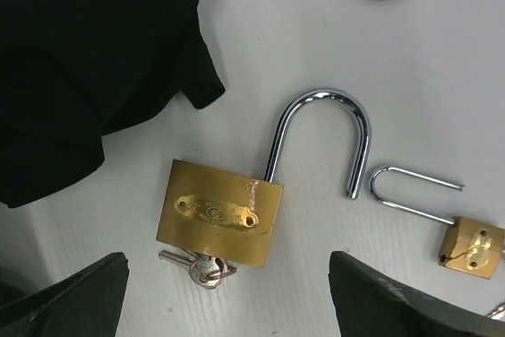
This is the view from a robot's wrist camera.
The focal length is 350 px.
My fingers vs the brass padlock at pixel [474, 244]: how far apart, left to right? Report lengths in inches. Right 5.4 in.
How much approach distance remains between the fingertips and the brass padlock at pixel [474, 244]? Report lengths in inches. 1.1 in.
